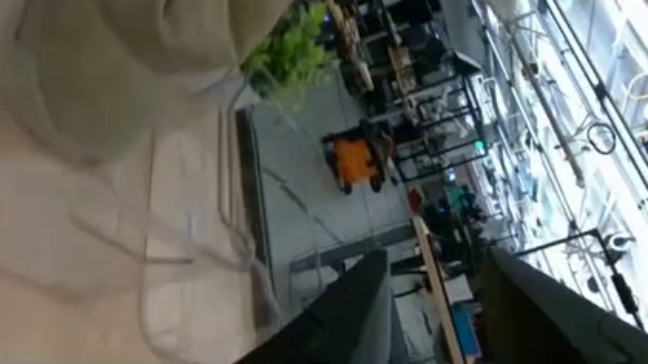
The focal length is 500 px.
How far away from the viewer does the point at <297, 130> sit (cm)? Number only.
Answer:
414.7
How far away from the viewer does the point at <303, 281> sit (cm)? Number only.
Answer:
317.4
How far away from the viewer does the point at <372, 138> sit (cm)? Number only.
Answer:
474.1
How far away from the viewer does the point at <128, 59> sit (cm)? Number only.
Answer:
31.3
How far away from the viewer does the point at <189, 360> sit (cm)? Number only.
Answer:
41.4
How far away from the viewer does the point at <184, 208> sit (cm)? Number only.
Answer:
48.5
